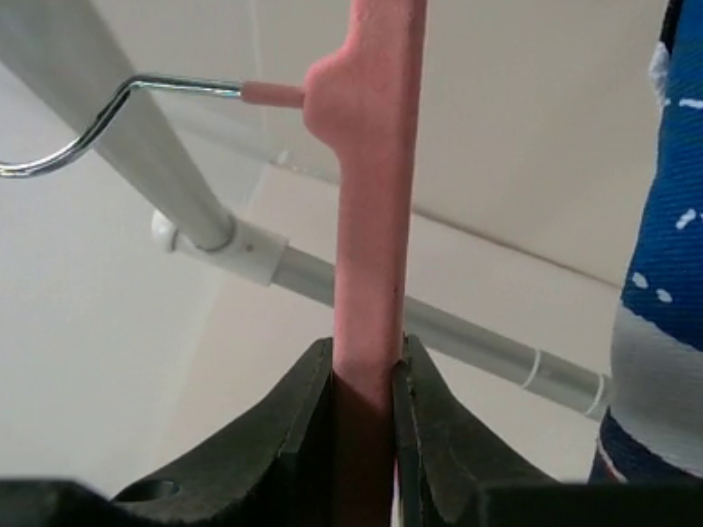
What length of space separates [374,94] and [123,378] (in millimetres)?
886

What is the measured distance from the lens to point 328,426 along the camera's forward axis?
0.114 m

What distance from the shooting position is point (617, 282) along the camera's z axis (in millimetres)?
906

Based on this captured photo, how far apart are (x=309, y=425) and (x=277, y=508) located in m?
0.024

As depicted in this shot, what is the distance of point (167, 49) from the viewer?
0.764 meters

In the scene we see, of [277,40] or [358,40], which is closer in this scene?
[358,40]

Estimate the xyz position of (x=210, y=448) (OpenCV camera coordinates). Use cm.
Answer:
(-1.7, 2.3, 8.9)

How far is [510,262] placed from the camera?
0.934 meters

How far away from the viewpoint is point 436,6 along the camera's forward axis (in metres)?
0.490

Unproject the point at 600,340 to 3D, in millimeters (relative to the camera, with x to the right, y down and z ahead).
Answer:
(328, 101, 921)

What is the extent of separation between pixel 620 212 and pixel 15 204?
76.2cm

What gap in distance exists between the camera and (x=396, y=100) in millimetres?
110

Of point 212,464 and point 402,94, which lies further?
point 402,94

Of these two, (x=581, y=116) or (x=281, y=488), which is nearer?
(x=281, y=488)

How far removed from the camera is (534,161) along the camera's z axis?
663mm

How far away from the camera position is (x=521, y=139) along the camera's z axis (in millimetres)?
633

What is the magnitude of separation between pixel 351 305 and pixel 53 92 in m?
0.076

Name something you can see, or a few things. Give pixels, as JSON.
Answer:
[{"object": "hanger", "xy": [373, 215]}]
